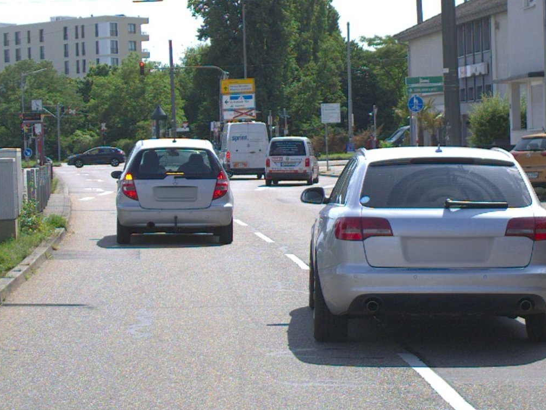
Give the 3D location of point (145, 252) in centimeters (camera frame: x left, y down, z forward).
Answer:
(169, 62, 2472)

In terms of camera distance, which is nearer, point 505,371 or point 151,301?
point 505,371

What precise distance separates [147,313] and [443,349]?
3.57m

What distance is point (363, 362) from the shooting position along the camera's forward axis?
12.9 metres

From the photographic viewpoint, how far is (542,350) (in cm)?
1358

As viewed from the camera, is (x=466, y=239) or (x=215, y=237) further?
(x=215, y=237)

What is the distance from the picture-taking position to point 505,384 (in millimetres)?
11901

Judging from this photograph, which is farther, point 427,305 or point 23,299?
point 23,299

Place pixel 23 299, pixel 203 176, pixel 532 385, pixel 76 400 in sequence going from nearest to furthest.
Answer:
pixel 76 400
pixel 532 385
pixel 23 299
pixel 203 176

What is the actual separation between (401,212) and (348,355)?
46.5 inches

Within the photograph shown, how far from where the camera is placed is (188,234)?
29.0m

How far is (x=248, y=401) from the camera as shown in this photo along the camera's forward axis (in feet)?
36.1

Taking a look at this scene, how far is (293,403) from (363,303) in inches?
79.1

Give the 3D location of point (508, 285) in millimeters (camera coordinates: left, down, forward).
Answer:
(-1589, 539, 12620)

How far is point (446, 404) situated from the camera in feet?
35.8

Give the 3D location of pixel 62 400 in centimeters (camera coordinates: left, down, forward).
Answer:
(123, 113, 1088)

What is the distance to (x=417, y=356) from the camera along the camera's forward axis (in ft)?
43.6

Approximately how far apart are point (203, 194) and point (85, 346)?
13.1 m

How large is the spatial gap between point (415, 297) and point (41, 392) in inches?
108

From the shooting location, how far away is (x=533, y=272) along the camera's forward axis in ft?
41.6

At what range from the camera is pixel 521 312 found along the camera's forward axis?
41.5 feet

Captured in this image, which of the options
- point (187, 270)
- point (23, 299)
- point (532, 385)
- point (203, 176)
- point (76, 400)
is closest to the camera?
point (76, 400)

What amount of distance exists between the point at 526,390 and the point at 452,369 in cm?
99
